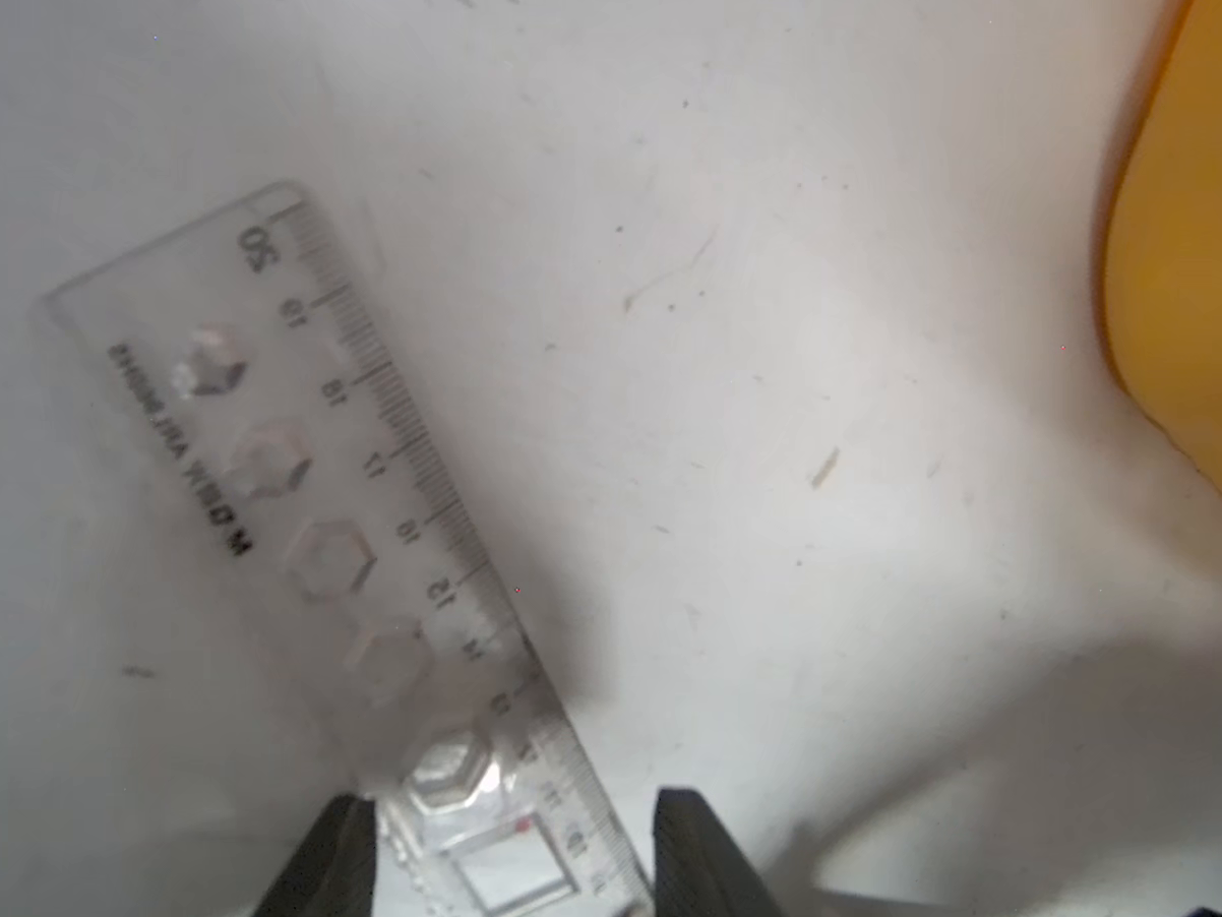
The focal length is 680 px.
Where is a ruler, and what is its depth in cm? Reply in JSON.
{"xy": [227, 339], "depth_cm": 7.6}
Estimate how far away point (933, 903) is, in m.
0.154
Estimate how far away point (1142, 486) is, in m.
0.156
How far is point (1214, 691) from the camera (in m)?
0.194
